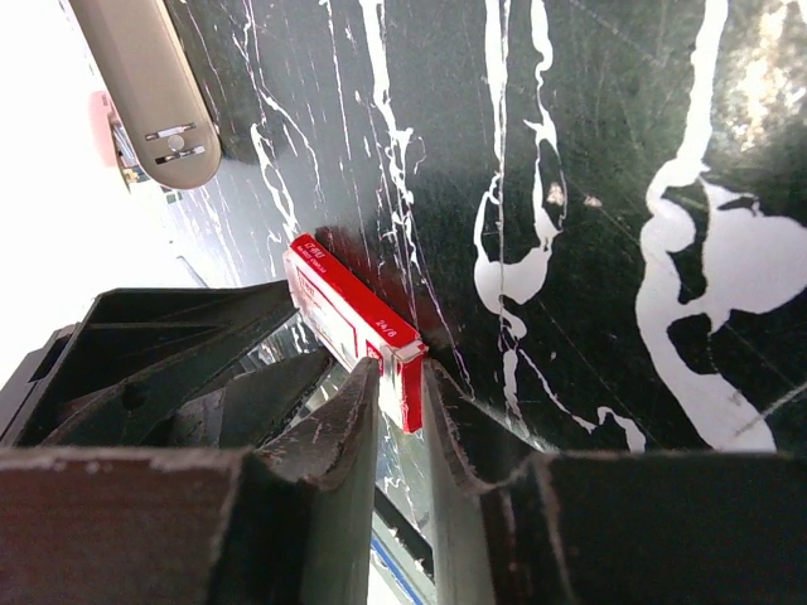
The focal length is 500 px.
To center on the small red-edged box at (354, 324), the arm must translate left.
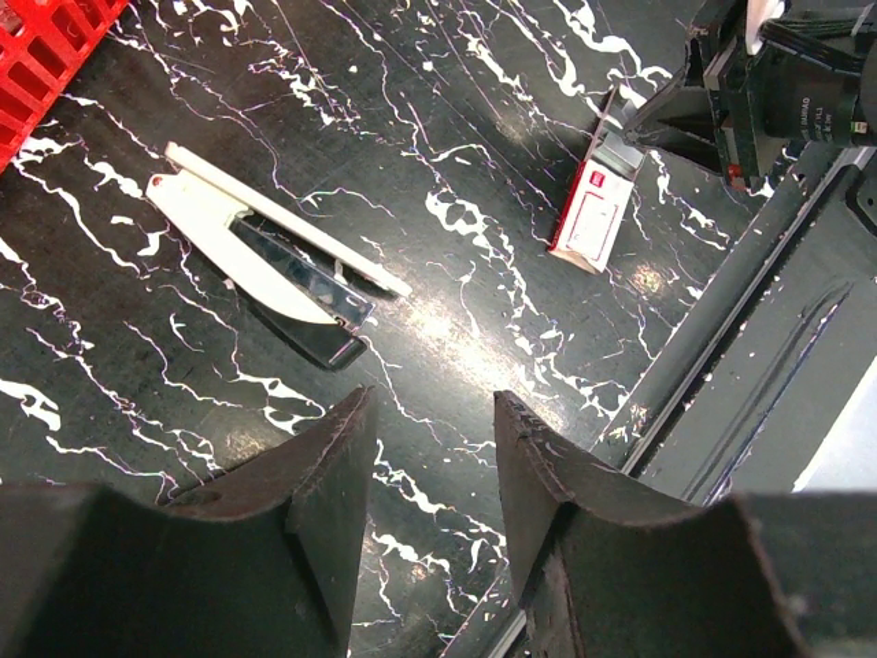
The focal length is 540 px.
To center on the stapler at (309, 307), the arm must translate left.
